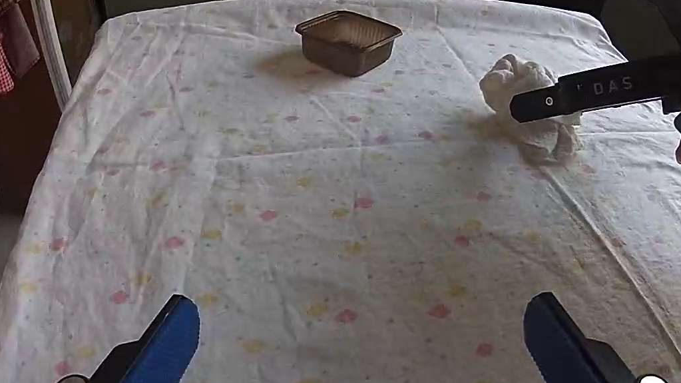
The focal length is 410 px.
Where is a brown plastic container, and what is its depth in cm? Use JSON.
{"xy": [347, 43], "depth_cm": 31.8}
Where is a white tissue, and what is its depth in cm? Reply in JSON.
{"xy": [554, 136], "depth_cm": 25.9}
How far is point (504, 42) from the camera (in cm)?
40.2
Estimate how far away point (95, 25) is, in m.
1.09
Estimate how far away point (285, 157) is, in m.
0.23
